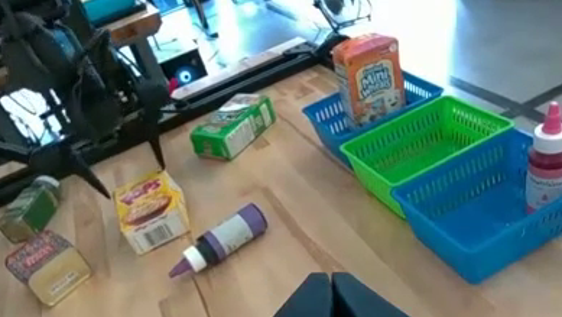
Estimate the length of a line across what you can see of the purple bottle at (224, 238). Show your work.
Actual size ≈ 12.0 cm
Opposite edges: (169, 275), (262, 214)
Size in pixels = √((262 − 169)² + (275 − 214)²) = 111 px
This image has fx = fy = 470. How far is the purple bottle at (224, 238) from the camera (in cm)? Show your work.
Depth = focal length × actual size ÷ size in pixels = 470 × 12.0 ÷ 111 = 50.8 cm
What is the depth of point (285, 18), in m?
3.680
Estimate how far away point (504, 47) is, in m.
2.585
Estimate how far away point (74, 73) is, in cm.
50.8
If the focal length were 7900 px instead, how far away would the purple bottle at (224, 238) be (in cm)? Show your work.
Depth = focal length × actual size ÷ size in pixels = 7900 × 12.0 ÷ 111 = 854.1 cm
